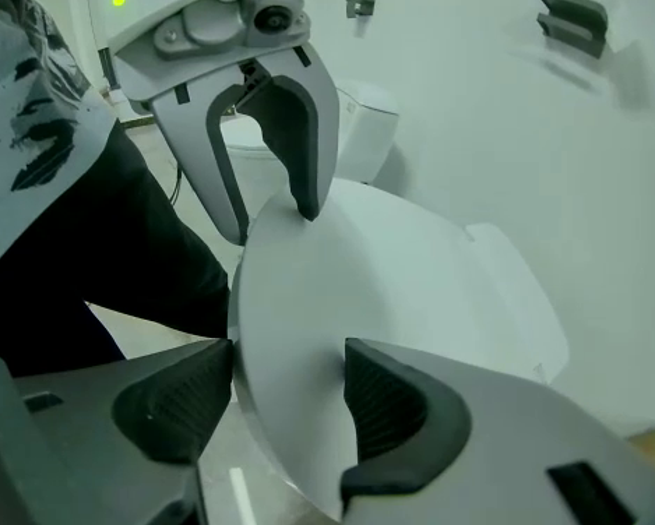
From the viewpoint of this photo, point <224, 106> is nine centimetres away.
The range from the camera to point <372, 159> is seventy-eight centimetres.
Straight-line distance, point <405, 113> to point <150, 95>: one hundred three centimetres.
